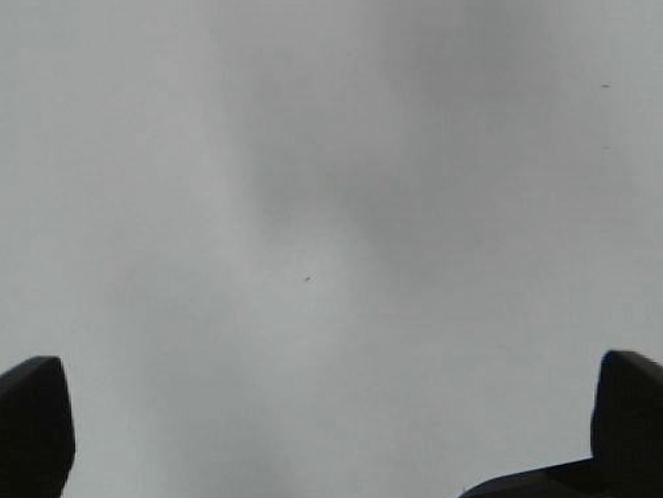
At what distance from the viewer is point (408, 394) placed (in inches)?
12.76

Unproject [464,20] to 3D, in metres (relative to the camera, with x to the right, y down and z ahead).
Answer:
(0.059, -0.102, 0.290)

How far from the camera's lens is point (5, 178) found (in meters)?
0.319

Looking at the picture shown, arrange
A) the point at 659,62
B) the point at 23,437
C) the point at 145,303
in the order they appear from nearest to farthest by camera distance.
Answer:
the point at 23,437
the point at 659,62
the point at 145,303

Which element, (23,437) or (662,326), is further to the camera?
(662,326)

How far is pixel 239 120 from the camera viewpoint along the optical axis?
30.6 centimetres

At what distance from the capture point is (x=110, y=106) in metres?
0.309

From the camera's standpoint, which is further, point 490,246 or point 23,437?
point 490,246

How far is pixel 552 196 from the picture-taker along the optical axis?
0.989 ft

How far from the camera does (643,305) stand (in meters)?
0.308

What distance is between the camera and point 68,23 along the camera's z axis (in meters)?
0.304

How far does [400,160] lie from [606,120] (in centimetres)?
9.4

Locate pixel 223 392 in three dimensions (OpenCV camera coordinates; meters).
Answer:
(-0.054, 0.072, 0.331)

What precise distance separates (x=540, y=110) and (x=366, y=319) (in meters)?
0.127

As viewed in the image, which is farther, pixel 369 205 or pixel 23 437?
pixel 369 205

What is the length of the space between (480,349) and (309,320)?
8.4cm

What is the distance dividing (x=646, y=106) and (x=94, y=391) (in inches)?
11.71

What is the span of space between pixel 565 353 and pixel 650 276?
0.053 meters

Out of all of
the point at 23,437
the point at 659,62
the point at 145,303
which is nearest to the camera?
the point at 23,437

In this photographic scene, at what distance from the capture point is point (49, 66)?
308 millimetres

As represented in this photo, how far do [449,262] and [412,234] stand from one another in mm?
22

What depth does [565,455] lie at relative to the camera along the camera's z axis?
0.324m

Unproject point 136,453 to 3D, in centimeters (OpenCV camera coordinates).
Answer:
(-10.0, 10.5, 34.0)
